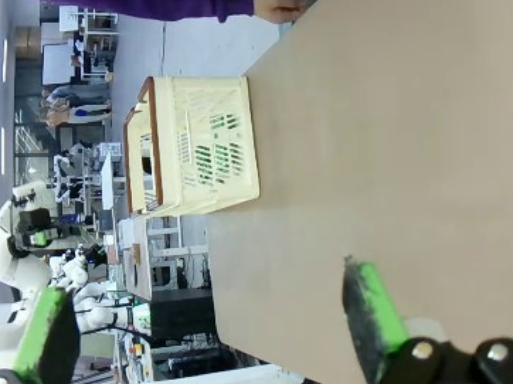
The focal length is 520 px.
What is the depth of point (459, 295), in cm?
45.1
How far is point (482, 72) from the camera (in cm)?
41.8
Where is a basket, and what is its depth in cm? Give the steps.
Position in the image: (192, 125)
Endpoints: (187, 78), (193, 212)
Apparent size = √((193 - 187)² + (212 - 78)²) = 134 px
Real size ≈ 23.1 cm
Depth = focal length × real size / apparent size = 520 × 23.1 / 134 = 89.6 cm
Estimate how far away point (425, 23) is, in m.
0.487
